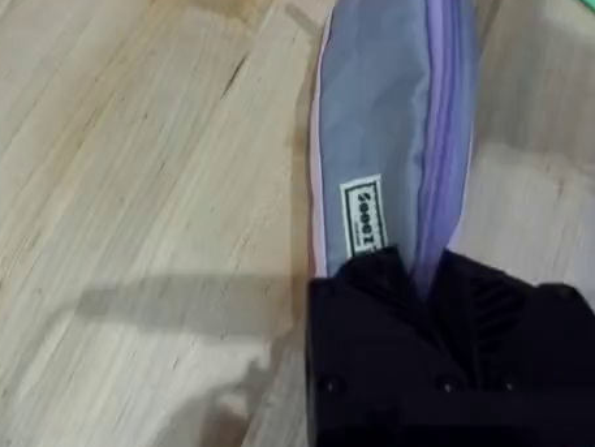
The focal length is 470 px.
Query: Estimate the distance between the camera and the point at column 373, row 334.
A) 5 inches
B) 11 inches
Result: A
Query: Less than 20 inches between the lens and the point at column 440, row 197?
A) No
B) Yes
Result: B
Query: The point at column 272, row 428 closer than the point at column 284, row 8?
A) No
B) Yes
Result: B
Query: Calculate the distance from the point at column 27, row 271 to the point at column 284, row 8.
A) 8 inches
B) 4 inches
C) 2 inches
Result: A
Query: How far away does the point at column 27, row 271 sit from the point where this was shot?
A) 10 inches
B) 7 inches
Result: A
